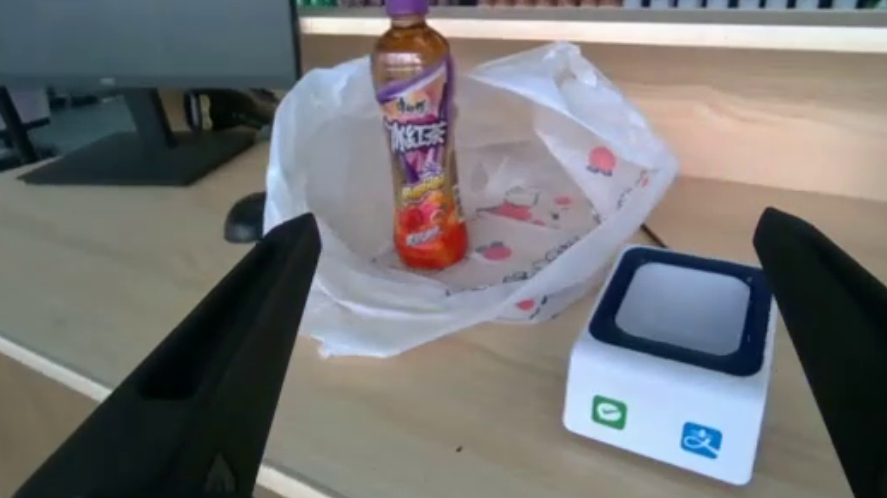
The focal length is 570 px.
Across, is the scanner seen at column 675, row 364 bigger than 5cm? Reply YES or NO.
YES
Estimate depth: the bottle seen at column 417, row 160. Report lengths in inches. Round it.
That's 18in.
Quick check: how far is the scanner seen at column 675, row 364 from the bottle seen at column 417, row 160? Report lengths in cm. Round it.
Looks like 26cm.
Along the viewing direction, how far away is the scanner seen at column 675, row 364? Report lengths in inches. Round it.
It's 11in away.
